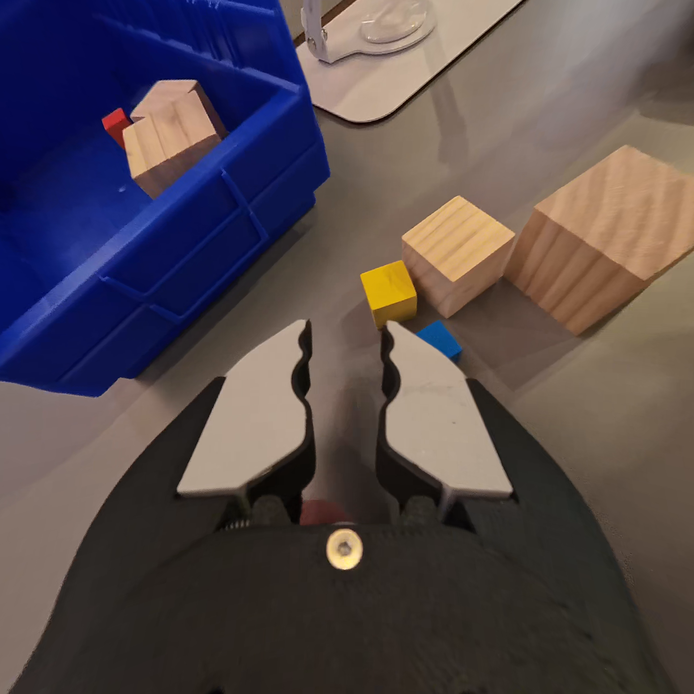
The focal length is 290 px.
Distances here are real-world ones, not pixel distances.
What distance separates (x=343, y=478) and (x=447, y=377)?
0.289 feet

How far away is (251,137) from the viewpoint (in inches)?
5.76

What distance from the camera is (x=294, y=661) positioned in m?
0.04

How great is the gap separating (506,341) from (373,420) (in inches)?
3.29

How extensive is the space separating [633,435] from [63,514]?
0.31m

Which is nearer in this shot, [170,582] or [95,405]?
[170,582]

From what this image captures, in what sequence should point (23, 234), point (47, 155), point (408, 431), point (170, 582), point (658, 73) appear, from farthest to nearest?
point (47, 155)
point (23, 234)
point (658, 73)
point (408, 431)
point (170, 582)

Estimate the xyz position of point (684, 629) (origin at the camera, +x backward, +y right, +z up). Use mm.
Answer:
(-105, 122, -102)

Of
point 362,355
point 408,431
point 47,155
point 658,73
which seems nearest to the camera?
point 408,431

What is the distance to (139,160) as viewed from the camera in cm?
15.6

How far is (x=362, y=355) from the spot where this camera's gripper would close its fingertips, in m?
0.04

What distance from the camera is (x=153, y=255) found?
5.68 inches

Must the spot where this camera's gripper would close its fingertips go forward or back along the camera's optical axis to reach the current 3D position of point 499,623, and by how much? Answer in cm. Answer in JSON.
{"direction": "back", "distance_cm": 10.1}

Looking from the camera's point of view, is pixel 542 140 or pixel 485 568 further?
pixel 542 140

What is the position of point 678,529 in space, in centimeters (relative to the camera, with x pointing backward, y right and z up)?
(-11.5, 13.1, -7.2)

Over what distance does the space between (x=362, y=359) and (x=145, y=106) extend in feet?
0.75

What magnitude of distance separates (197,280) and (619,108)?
0.30 meters

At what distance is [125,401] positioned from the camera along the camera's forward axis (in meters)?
0.20

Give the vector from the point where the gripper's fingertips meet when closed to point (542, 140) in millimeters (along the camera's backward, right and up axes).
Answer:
(-59, 135, 133)

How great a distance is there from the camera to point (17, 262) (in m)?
0.22

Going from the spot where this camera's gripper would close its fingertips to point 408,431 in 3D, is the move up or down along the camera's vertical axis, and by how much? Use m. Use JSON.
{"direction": "down", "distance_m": 0.032}

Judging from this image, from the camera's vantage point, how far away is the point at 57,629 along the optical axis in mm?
44

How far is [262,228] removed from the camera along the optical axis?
0.585 ft

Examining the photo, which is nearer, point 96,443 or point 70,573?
point 70,573

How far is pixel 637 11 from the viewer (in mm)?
227

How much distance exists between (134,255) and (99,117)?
11.27 inches

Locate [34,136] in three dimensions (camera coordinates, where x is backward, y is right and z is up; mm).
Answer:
(-274, -295, 198)
